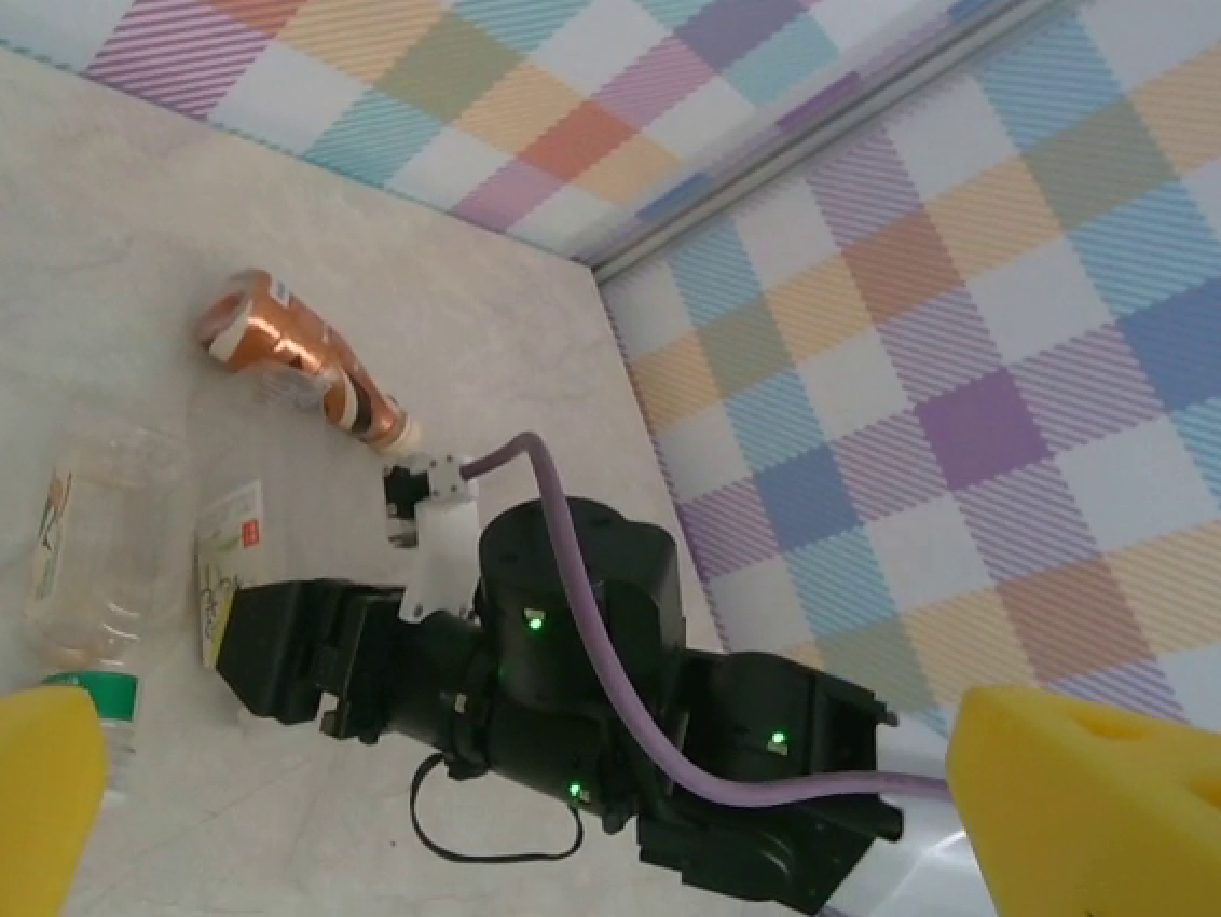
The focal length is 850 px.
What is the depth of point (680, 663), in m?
0.33
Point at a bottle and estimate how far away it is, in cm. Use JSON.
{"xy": [102, 592], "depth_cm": 36.7}
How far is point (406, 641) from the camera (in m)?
0.37
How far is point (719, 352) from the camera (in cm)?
93.2
